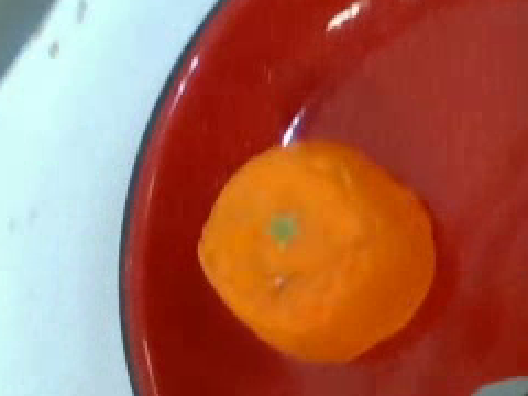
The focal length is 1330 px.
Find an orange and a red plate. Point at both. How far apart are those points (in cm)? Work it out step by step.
Orange: at (317, 251), depth ≈ 35.7 cm
Red plate: at (405, 29), depth ≈ 42.2 cm
Gap in the image plane ≈ 6.8 cm
Depth gap = 42.2 − 35.7 = 6.5 cm
Total distance = √(gap in the image plane² + depth gap²) = √(6.8² + 6.5²) = 9.4 cm
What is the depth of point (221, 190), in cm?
40.1
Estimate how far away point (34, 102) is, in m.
0.451
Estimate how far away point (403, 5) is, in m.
0.421
